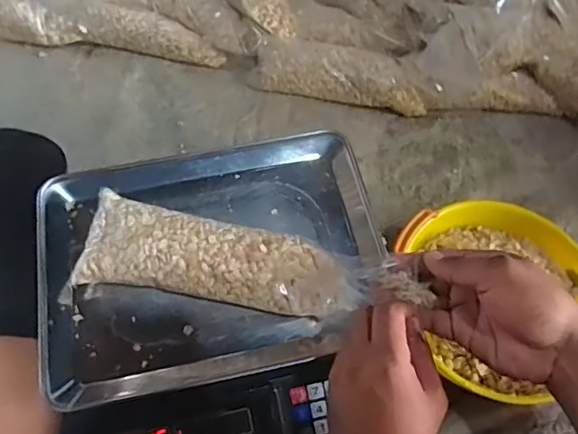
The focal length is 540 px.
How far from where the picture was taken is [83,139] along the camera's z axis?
727mm

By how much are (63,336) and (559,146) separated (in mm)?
673

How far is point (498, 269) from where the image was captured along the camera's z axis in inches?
15.79

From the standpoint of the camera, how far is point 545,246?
1.954 feet

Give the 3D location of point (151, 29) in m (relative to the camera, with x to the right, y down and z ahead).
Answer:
(-0.197, -0.269, 0.773)

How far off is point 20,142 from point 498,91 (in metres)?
0.64

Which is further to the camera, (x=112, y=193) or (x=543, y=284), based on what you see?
(x=112, y=193)

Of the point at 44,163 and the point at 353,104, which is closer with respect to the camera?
the point at 44,163

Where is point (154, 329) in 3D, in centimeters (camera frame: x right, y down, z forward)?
(-12.8, 10.7, 51.3)

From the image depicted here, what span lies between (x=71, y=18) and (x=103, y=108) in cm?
15.5

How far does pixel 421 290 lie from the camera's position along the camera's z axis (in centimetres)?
47.3

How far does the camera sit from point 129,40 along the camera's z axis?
78.7cm

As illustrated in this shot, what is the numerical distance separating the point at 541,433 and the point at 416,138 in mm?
396

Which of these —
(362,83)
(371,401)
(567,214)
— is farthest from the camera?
(362,83)

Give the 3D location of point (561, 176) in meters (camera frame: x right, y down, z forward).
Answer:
(0.364, -0.055, 0.722)

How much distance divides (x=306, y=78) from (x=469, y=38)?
0.22 m

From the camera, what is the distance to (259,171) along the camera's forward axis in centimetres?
59.3

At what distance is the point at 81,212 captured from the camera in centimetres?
57.3

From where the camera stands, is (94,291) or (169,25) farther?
(169,25)

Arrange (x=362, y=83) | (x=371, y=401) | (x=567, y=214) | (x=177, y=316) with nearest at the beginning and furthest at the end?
(x=371, y=401) < (x=177, y=316) < (x=567, y=214) < (x=362, y=83)

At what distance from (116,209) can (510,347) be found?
1.207ft

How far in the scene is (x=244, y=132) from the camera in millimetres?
751

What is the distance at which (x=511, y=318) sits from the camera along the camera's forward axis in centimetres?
39.6
